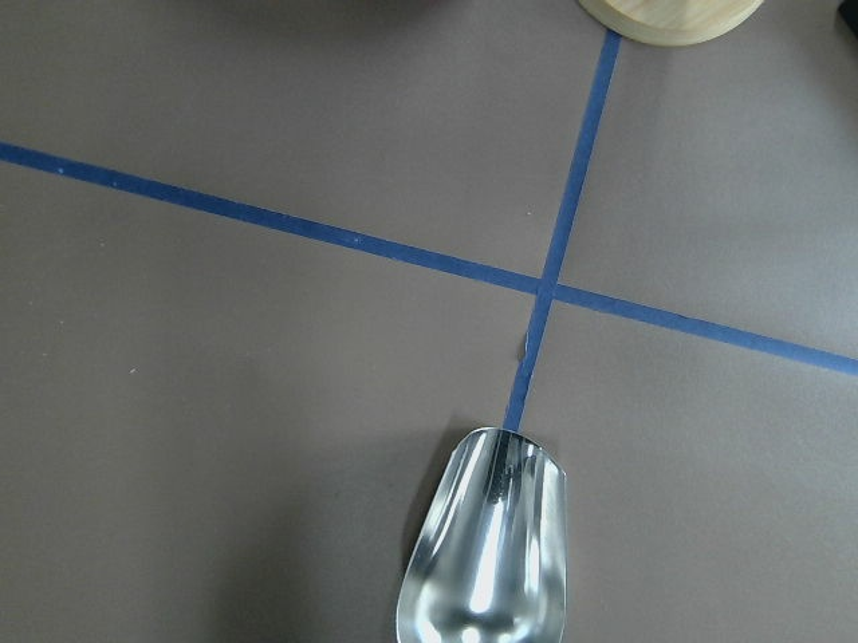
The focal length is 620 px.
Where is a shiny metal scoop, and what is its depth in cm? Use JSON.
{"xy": [484, 582], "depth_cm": 35.4}
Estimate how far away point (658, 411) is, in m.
0.38
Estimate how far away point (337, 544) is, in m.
0.37
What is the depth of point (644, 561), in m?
0.39
